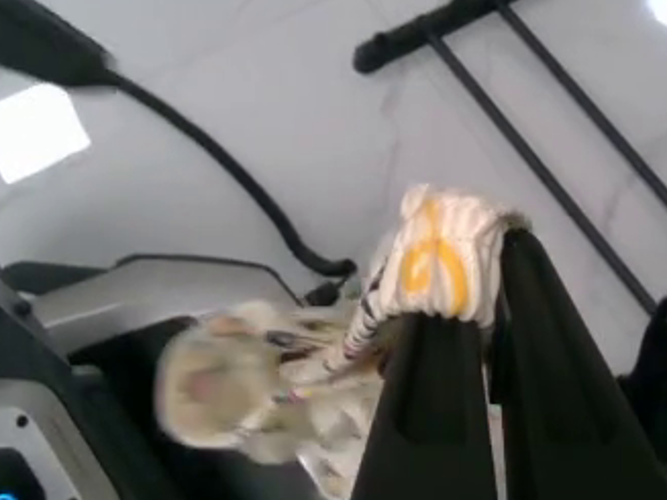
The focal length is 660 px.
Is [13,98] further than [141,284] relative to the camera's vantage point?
Yes

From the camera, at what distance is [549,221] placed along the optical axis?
978 mm

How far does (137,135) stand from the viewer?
104.0cm

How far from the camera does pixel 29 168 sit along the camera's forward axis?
101.9 cm

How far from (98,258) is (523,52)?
740mm

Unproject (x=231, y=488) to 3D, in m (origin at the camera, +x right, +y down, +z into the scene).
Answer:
(-0.095, 0.225, 0.633)

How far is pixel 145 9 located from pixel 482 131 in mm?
588

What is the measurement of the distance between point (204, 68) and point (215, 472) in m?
0.67

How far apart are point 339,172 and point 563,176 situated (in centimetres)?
35.2

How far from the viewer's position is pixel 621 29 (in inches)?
42.97

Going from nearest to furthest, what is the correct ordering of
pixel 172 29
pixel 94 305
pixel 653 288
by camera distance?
pixel 94 305 < pixel 653 288 < pixel 172 29

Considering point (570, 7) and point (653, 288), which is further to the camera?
point (570, 7)

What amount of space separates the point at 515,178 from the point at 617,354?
0.31 m

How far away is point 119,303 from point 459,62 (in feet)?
2.21

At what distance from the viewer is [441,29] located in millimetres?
1085

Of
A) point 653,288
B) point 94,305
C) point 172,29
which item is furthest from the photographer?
point 172,29

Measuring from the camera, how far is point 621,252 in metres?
0.95

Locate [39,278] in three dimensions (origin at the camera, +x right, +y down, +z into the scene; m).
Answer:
(-0.308, 0.030, 0.738)

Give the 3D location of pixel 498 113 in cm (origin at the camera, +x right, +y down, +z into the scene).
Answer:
(26.5, -22.0, 103.8)

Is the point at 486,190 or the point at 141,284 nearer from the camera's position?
the point at 141,284

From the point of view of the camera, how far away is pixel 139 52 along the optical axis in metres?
1.10

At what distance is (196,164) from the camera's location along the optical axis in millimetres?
1021

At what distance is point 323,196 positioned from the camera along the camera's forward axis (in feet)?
3.28
